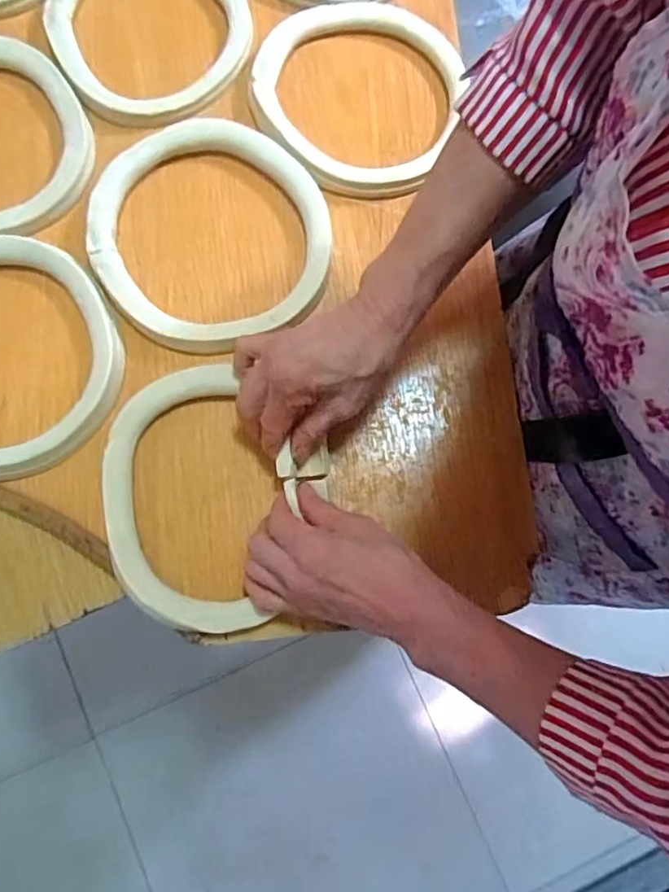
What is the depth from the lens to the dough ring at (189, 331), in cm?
48.6
